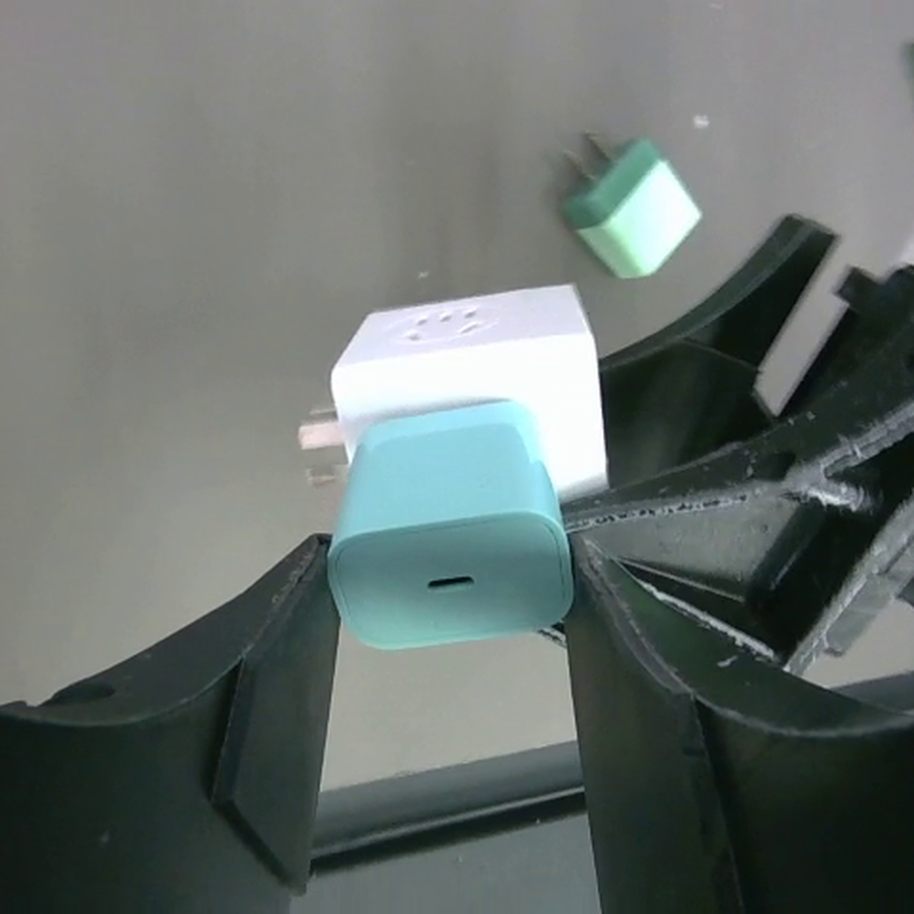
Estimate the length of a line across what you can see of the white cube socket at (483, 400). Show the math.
Actual size: about 5.9 cm
Edges: (337, 413), (599, 390)
Size in the image = sqrt((599 - 337)^2 + (413 - 390)^2) = 263 px
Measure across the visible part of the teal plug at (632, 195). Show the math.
Actual size: about 4.7 cm
Edges: (583, 240), (668, 163)
Size in the image = sqrt((668 - 583)^2 + (240 - 163)^2) = 115 px
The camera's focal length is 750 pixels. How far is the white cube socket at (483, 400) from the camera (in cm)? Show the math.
Distance from the camera = focal length * actual size / size in the image = 750 * 5.9 / 263 = 16.8 cm
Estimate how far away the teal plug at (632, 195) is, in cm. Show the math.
Distance from the camera = focal length * actual size / size in the image = 750 * 4.7 / 115 = 30.7 cm
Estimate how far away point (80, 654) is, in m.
0.287
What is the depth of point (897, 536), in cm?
14.3
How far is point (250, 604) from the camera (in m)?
0.106
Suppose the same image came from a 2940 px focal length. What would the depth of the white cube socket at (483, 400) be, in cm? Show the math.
Distance from the camera = focal length * actual size / size in the image = 2940 * 5.9 / 263 = 66.0 cm
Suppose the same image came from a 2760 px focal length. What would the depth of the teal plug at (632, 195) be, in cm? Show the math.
Distance from the camera = focal length * actual size / size in the image = 2760 * 4.7 / 115 = 112.8 cm
